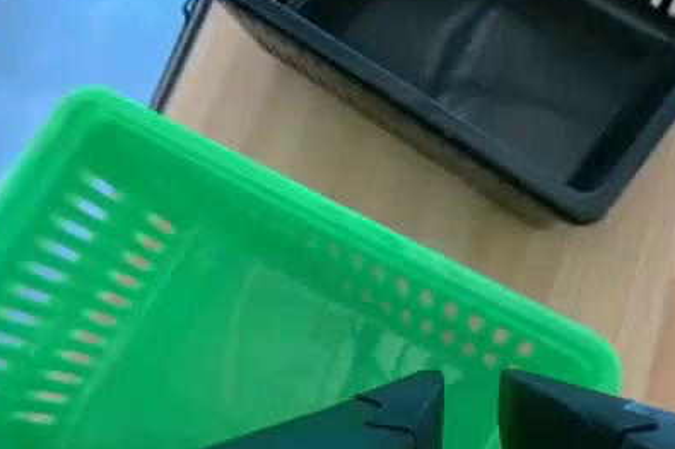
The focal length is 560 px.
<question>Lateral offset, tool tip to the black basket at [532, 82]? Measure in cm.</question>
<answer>It comes to 4cm to the right.</answer>
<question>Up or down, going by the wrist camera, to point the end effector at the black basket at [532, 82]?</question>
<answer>Camera frame says up.</answer>
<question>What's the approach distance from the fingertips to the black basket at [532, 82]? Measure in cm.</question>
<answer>About 16cm along the axis.</answer>
